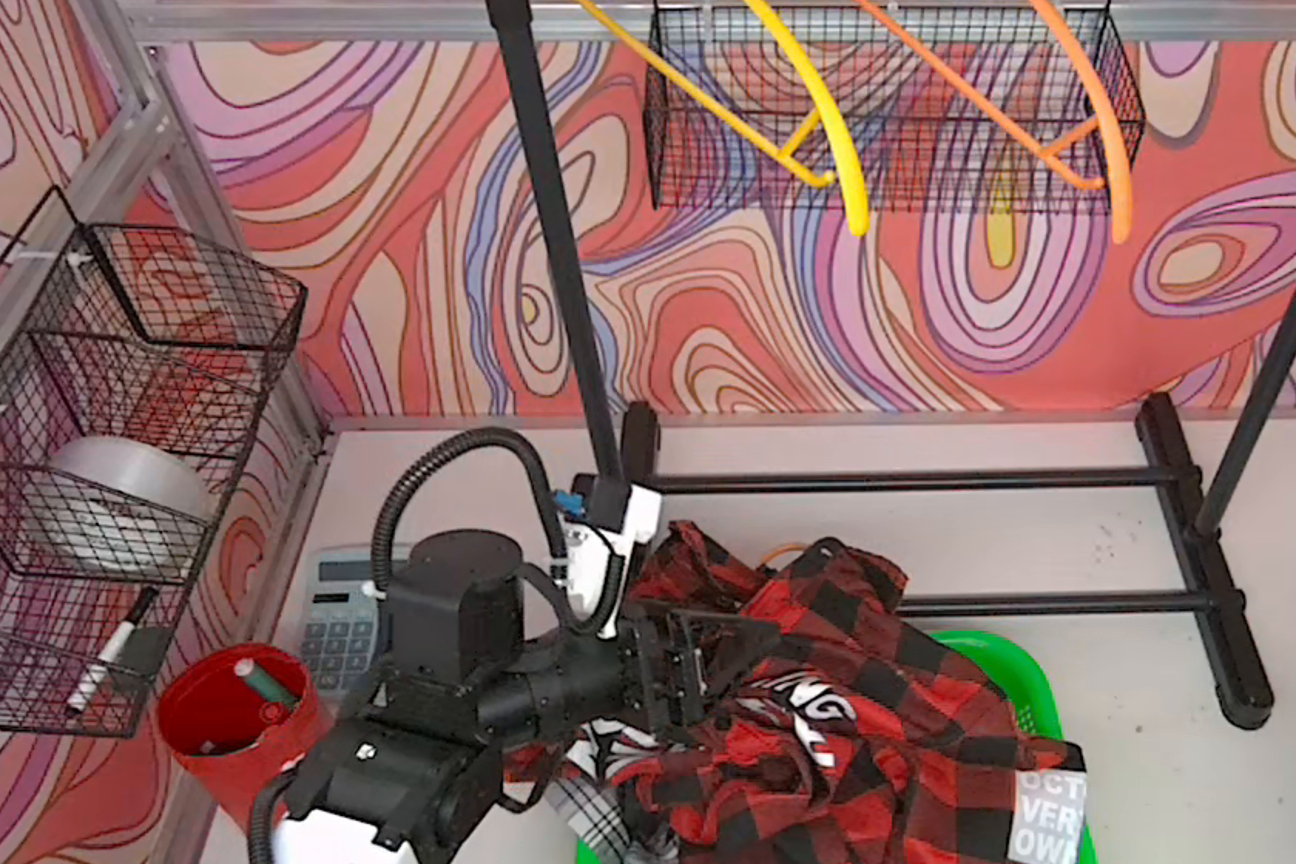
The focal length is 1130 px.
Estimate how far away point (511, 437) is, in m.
0.57
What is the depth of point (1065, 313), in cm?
117.1
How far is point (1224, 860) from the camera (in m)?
0.94
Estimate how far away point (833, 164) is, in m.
0.61
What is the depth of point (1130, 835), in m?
0.96
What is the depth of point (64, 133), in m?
0.86
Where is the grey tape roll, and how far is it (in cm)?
(139, 506), 71.4 cm
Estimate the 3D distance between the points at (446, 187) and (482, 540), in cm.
57.6
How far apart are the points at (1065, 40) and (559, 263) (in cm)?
38.3
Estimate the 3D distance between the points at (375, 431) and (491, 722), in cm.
74.9
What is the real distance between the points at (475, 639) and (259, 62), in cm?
65.0
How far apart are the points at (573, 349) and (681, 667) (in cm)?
34.6
